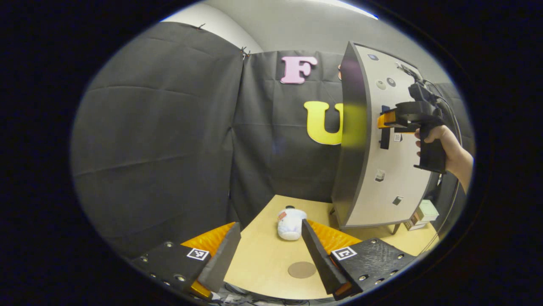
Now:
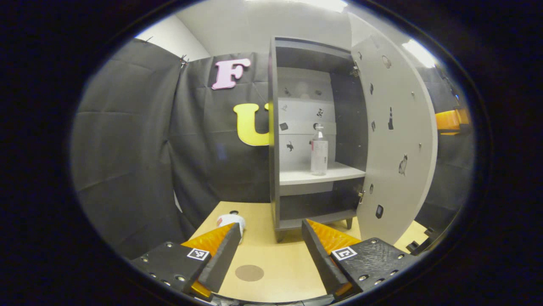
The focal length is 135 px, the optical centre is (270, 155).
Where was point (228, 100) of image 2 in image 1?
[298, 96]
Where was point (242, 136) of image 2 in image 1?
[310, 133]
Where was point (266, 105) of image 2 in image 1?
[337, 105]
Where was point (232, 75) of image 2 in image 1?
[301, 72]
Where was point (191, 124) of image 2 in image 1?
[259, 115]
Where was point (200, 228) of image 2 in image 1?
[253, 221]
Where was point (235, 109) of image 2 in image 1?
[305, 105]
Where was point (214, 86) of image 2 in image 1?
[282, 80]
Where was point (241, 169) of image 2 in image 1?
[306, 165]
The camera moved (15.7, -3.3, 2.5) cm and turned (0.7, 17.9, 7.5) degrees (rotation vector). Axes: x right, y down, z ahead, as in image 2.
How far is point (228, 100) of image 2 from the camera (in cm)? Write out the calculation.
Same point in image 1: (298, 96)
Lens distortion: too large to triangulate
Depth by eye ≈ 83.8 cm
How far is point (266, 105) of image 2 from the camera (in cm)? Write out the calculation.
Same point in image 1: (337, 105)
Lens distortion: too large to triangulate
Depth by eye ≈ 84.6 cm
